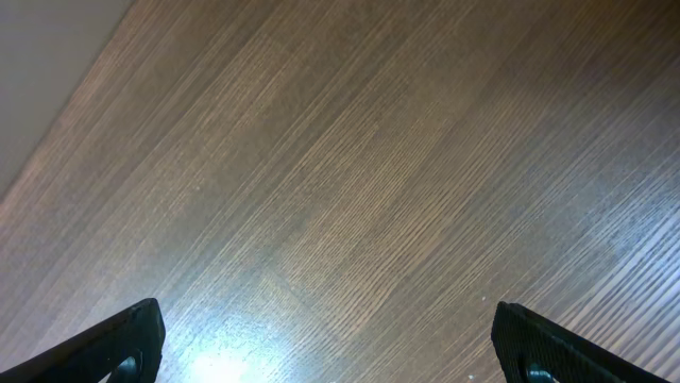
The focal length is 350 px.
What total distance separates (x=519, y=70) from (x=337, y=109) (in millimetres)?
158

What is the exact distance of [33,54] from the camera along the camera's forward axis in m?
0.306

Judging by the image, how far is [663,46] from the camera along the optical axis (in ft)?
0.890

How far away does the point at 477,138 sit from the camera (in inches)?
11.57

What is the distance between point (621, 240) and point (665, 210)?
4.0 cm

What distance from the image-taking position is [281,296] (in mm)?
320

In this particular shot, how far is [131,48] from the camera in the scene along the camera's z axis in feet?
1.172

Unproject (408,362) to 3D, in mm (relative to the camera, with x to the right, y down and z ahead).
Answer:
(62, 149, 298)

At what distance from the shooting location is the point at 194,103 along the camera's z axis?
13.49 inches

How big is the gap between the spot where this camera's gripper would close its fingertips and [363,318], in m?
0.227

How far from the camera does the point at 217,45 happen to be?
34.0 cm

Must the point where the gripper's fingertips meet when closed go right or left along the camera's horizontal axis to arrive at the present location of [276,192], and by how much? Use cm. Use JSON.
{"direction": "left", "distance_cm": 5.6}

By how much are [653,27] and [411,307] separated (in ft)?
0.983

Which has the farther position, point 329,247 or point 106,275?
point 106,275

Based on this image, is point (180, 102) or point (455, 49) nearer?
point (455, 49)

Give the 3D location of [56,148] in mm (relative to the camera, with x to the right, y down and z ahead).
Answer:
(-304, -45, 371)

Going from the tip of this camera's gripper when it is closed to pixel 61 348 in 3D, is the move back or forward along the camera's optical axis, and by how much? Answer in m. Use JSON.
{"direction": "back", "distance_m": 0.031}

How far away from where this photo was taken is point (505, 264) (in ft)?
0.939

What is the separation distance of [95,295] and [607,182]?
491mm

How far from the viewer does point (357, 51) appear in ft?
1.035

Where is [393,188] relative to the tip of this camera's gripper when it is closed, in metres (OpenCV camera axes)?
(0.050, -0.036, 0.211)

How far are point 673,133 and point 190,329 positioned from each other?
45.0 centimetres

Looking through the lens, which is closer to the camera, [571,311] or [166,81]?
[571,311]

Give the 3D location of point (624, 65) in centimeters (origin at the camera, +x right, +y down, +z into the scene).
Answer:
(23.2, -10.1, 27.6)

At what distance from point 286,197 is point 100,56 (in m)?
0.254
